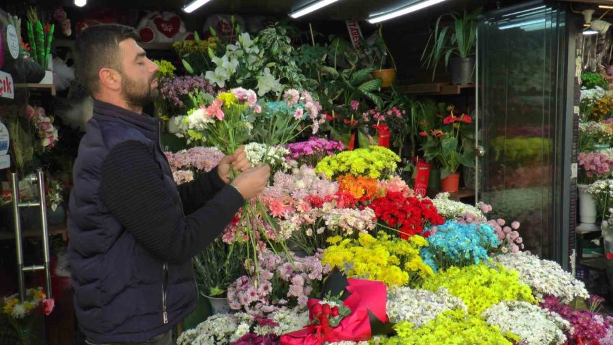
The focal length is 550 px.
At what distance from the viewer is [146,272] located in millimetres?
1525

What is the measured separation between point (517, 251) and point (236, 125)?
67.2 inches

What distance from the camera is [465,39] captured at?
440cm

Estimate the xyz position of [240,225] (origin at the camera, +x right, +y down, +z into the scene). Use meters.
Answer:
(-0.28, 0.22, 2.30)

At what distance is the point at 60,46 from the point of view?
452 cm

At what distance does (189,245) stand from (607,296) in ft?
13.2

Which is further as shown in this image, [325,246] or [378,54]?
[378,54]

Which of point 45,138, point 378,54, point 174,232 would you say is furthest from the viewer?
point 378,54

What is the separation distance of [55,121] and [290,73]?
6.13 ft

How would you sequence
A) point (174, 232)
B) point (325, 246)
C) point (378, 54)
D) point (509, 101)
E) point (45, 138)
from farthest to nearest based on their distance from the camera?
point (378, 54) > point (509, 101) > point (45, 138) > point (325, 246) > point (174, 232)

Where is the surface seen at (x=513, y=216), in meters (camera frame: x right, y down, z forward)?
(1.59, 0.34, 4.20)

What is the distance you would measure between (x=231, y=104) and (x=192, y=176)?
0.89m

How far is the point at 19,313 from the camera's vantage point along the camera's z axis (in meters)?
2.05

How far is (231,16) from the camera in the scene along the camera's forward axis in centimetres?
495

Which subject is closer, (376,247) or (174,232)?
(174,232)

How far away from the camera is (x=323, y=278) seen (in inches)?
89.4

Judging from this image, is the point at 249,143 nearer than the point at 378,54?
Yes

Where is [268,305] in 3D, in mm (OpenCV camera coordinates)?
(-155, 532, 2193)

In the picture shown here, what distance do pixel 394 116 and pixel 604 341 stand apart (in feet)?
8.24

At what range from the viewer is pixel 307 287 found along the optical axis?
2219mm

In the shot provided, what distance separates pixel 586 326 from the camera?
2.23 metres

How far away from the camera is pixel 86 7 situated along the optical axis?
460 centimetres

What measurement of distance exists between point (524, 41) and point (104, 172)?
341 cm
